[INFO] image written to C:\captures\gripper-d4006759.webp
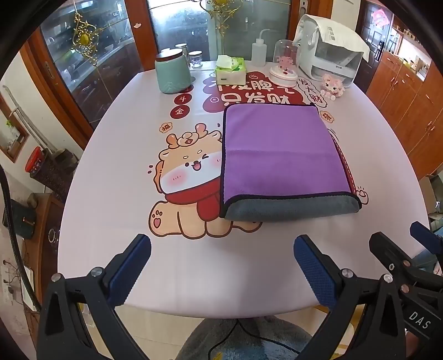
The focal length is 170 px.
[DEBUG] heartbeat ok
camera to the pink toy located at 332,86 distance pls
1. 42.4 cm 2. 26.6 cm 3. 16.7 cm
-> 1.
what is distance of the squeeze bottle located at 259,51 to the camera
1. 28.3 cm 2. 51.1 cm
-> 2.
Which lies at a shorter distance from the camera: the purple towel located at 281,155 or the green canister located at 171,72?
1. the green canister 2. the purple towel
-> 2.
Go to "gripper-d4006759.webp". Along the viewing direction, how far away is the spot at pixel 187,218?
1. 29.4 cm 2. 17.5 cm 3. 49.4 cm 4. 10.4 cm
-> 1.
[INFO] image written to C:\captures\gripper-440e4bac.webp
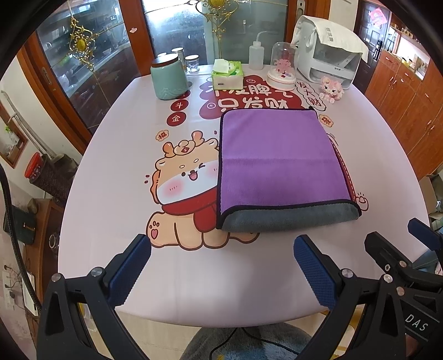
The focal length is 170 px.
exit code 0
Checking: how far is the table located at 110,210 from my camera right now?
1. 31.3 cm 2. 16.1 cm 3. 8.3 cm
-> 1.
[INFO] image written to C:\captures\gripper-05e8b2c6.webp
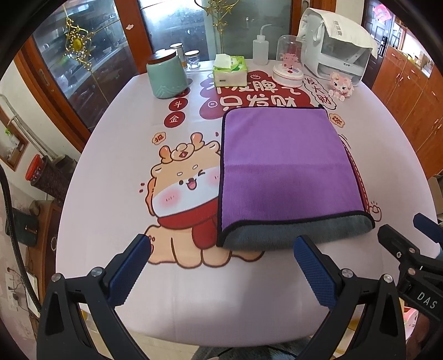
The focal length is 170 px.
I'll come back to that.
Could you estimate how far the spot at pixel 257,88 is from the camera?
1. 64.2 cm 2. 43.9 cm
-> 2.
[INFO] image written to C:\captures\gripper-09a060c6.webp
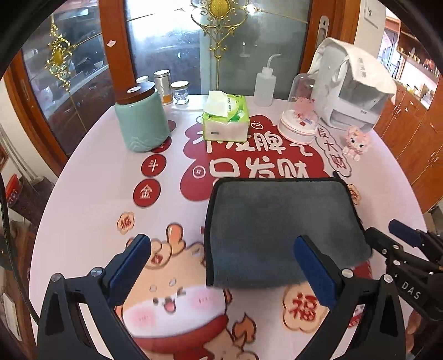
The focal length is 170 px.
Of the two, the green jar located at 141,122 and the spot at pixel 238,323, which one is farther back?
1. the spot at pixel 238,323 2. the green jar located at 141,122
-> 2.
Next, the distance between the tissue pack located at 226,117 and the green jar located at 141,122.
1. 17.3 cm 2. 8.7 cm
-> 1.
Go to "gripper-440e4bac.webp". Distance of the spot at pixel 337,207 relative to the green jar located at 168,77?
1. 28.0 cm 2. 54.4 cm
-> 2.
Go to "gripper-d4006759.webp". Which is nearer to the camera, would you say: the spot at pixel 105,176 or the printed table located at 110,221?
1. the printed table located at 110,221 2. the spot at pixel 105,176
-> 1.
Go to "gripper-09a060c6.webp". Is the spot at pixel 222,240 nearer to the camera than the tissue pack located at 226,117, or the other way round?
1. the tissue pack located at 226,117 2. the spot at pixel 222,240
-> 2.
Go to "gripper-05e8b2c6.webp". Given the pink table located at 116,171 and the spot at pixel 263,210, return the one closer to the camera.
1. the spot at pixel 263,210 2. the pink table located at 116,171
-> 1.
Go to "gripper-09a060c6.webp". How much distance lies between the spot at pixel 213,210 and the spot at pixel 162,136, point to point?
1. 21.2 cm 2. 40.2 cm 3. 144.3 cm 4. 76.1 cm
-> 1.
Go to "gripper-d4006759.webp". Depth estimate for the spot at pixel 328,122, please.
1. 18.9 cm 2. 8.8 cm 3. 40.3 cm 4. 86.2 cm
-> 3.
